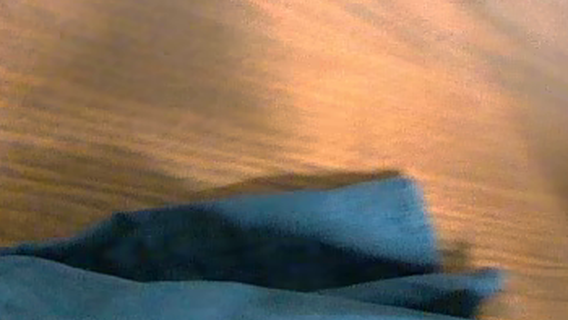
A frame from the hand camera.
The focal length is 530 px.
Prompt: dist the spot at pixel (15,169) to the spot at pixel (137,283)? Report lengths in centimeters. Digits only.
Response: 6.5

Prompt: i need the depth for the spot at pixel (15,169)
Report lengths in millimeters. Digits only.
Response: 204

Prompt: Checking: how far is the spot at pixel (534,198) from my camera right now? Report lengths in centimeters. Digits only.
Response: 35.2

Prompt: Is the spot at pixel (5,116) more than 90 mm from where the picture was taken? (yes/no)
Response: Yes.

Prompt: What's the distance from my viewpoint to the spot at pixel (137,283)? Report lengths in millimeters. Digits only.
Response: 210

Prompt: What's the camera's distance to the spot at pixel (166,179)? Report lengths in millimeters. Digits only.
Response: 233

